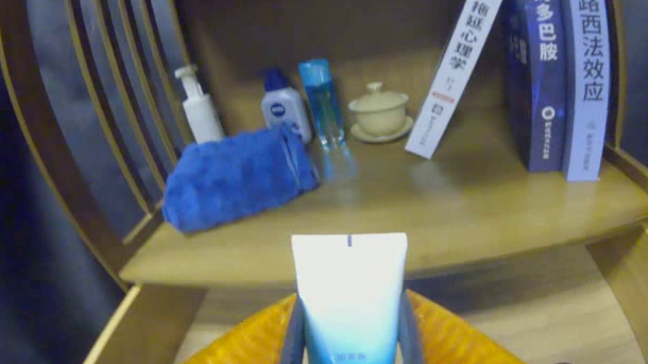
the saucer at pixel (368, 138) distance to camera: 46 cm.
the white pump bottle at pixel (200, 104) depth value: 47 cm.
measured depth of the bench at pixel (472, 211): 29 cm.
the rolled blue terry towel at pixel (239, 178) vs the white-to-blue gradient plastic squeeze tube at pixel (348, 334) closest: The white-to-blue gradient plastic squeeze tube.
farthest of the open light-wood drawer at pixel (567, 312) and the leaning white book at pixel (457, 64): The leaning white book.
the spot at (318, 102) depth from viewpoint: 46 cm.
